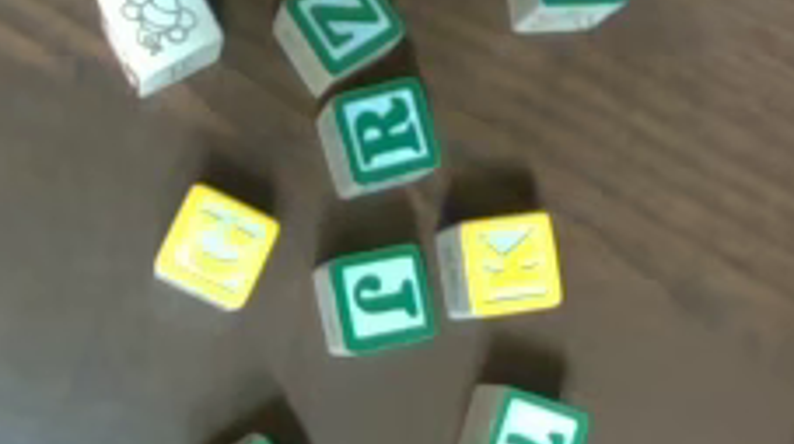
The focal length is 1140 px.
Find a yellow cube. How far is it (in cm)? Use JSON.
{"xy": [222, 235], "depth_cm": 35.1}
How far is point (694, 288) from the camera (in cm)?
39.9
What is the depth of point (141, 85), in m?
0.36
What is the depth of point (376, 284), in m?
0.35
